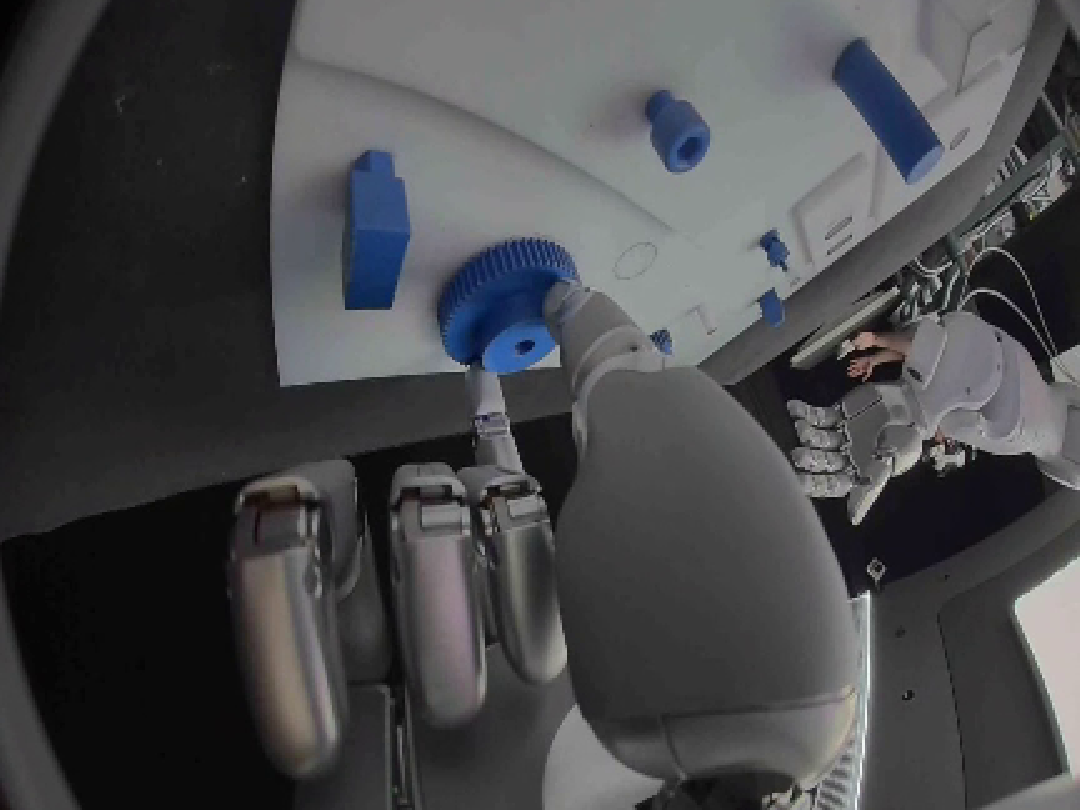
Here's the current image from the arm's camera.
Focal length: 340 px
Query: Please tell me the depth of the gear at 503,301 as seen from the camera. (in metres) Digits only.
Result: 0.12
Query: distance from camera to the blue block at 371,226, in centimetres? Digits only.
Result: 6
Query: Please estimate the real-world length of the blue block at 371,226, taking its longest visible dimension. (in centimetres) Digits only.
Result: 3
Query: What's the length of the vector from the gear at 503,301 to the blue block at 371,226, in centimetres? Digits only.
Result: 7
